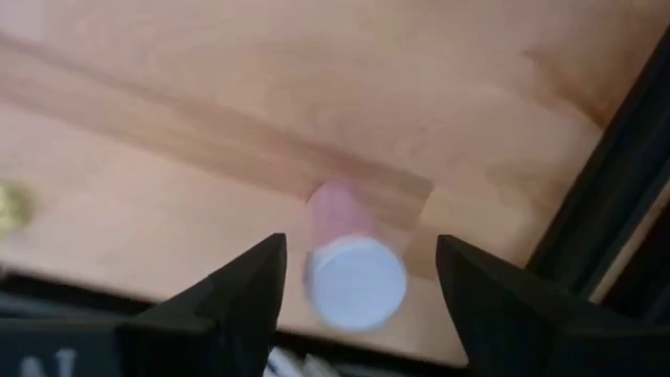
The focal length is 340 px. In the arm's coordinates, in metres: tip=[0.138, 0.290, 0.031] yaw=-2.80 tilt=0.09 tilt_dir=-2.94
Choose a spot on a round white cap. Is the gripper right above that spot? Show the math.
Round white cap: at (354, 278)
Going straight down, the gripper lands at: (367, 246)
Error right in the image ≈ -0.007 m
Error up in the image ≈ 0.002 m
Image right, in the arm's axes = (cos(yaw), sin(yaw)) = (cos(-2.80), sin(-2.80)) = (-0.942, -0.335)
Image up, in the arm's axes = (-sin(yaw), cos(yaw)) = (0.335, -0.942)
Move = error right * image right + error up * image up = -0.007 * (-0.942, -0.335) + 0.002 * (0.335, -0.942) = (0.007, 0.000) m
Target = tip + move = (0.138, 0.290) + (0.007, 0.000) = (0.145, 0.290) m
Length of the move = sqrt(0.007^2 + 0.000^2) = 0.007 m
Lined up (within 0.02 m)? 0.007 < 0.02, so yes
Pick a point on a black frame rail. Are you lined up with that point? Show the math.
Black frame rail: at (603, 209)
Going straight down, the gripper lands at: (367, 246)
Error right in the image ≈ 0.114 m
Error up in the image ≈ -0.007 m (measured in the arm's xy plane; from this camera angle, the point appears above the landing spot)
Image right, in the arm's axes = (cos(yaw), sin(yaw)) = (cos(-2.80), sin(-2.80)) = (-0.942, -0.335)
Image up, in the arm's axes = (-sin(yaw), cos(yaw)) = (0.335, -0.942)
Move = error right * image right + error up * image up = 0.114 * (-0.942, -0.335) + (-0.007) * (0.335, -0.942) = (-0.110, -0.032) m
Target = tip + move = (0.138, 0.290) + (-0.110, -0.032) = (0.028, 0.258) m
Length of the move = sqrt((-0.110)^2 + (-0.032)^2) = 0.115 m
Lined up (within 0.02 m)? 0.115 >= 0.02, so no
